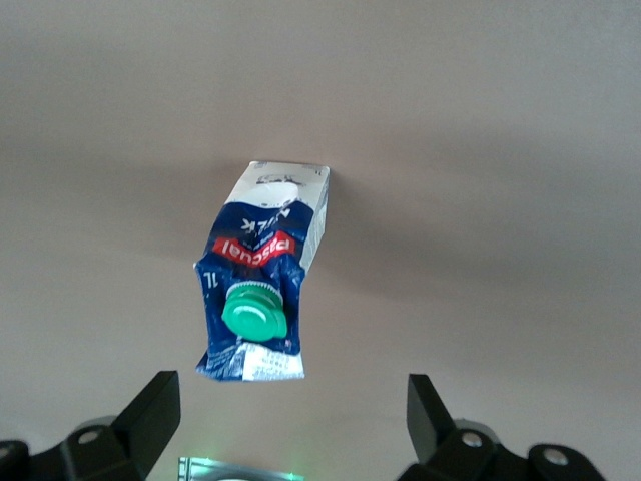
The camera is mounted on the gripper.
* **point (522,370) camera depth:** 46.1 cm
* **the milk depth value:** 20.0 cm
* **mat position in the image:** no mat in this image
